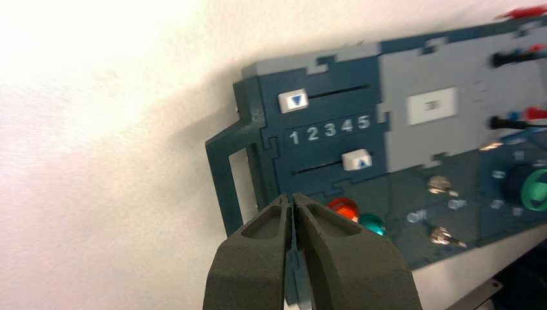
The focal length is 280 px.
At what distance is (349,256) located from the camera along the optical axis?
0.08 metres

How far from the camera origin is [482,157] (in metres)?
0.27

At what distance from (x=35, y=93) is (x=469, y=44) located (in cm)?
37.9

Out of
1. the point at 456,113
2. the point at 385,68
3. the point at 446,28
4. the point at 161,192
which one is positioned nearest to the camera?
the point at 385,68

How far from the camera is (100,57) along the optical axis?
0.25 m

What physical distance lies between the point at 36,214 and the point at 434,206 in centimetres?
37.5

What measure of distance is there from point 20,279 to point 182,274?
14.9 cm

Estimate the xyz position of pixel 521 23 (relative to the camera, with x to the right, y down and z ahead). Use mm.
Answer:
(222, -119, 248)

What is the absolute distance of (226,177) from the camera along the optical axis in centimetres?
21.0

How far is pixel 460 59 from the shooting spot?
23.9 cm

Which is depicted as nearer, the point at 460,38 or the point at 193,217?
the point at 460,38

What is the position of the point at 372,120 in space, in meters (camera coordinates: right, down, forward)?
(0.082, -0.030, 0.230)

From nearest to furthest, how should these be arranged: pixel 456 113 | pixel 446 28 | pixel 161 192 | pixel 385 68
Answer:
pixel 385 68 < pixel 456 113 < pixel 161 192 < pixel 446 28

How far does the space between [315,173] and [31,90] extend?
253 millimetres

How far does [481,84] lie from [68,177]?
15.35 inches

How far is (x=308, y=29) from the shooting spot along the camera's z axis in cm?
28.7

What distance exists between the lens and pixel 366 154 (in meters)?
0.22

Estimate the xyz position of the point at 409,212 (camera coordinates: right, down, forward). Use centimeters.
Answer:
(12.7, 5.2, 25.8)

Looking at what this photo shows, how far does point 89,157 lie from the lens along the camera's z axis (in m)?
0.26

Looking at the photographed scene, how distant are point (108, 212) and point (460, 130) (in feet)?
1.13

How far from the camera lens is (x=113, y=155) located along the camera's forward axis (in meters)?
0.27

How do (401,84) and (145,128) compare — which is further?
(145,128)
